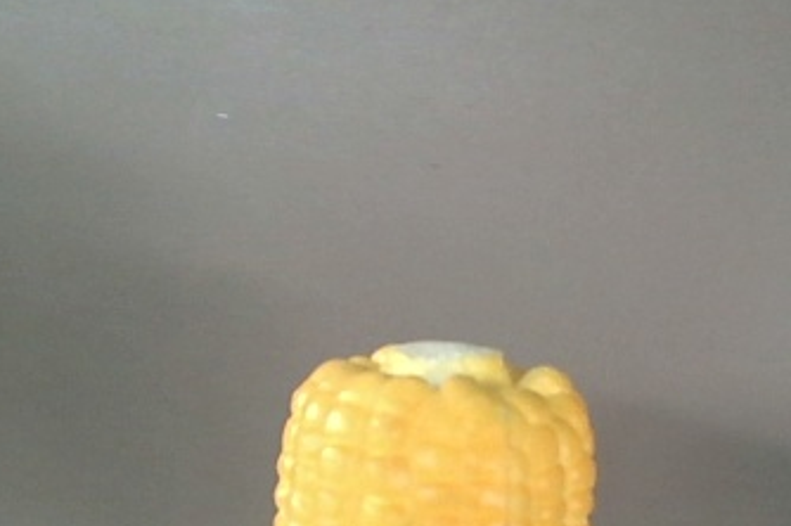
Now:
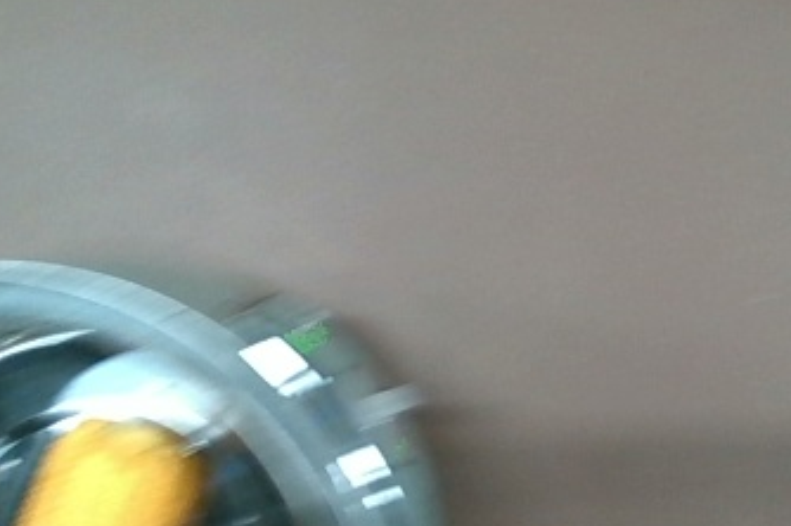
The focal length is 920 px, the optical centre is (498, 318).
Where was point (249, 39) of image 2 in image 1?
out of view
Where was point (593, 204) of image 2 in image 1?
out of view
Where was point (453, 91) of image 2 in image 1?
out of view
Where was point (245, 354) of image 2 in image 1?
out of view
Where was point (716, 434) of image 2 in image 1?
[125, 257]
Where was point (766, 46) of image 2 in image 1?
out of view
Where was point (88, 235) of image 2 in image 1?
out of view
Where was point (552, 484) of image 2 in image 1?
out of view
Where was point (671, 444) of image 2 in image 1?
[72, 251]
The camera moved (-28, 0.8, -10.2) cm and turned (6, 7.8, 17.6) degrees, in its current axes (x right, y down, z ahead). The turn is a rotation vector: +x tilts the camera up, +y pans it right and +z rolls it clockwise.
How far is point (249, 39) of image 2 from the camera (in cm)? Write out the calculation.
Same point in image 1: out of view, so can't triangulate
Depth ≈ 40.5 cm
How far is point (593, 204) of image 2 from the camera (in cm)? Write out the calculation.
Same point in image 1: out of view, so can't triangulate
Depth ≈ 41.5 cm
